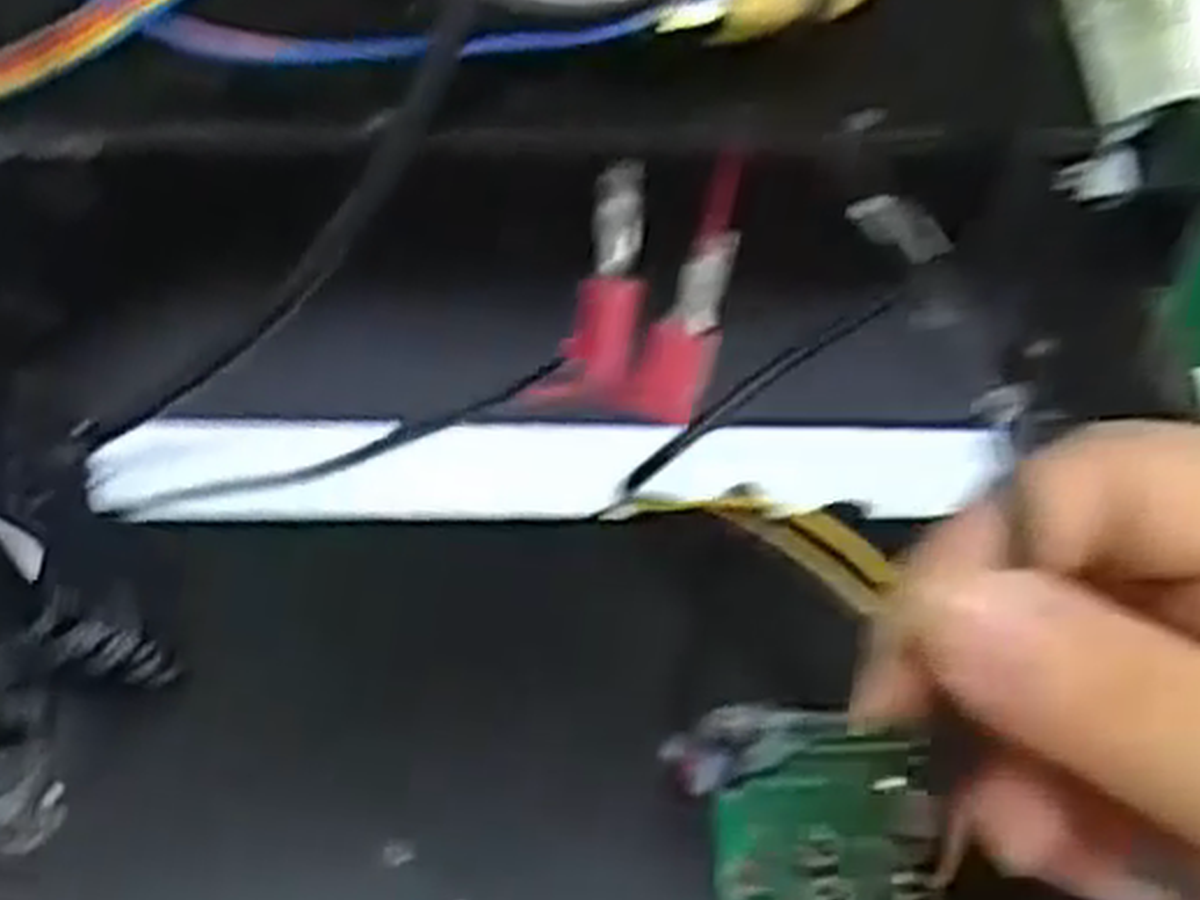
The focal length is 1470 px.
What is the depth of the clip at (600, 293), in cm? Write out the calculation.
Edges: (636, 161), (590, 396)
True size ≈ 3.9 cm
Apparent size = √((636 − 590)² + (396 − 161)²) = 239 px
Distance from the camera = focal length × true size ÷ apparent size = 1470 × 3.9 ÷ 239 = 24.0 cm
